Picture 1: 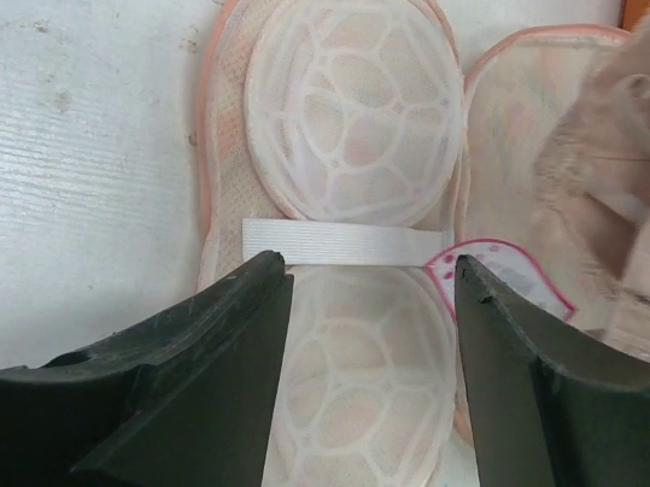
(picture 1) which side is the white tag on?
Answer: right
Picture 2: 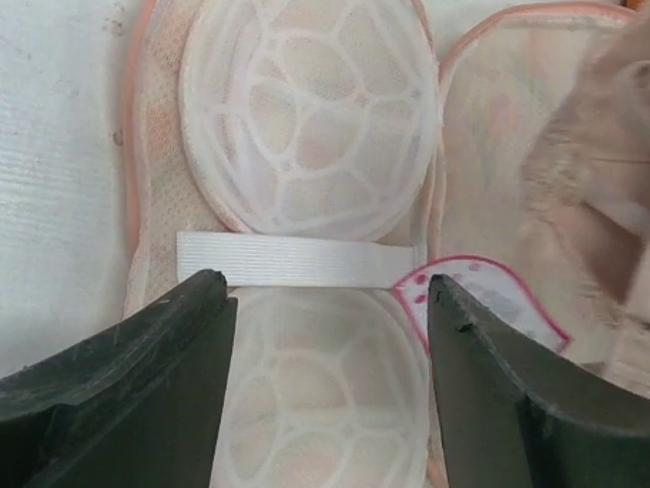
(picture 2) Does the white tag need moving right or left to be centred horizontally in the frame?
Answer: left
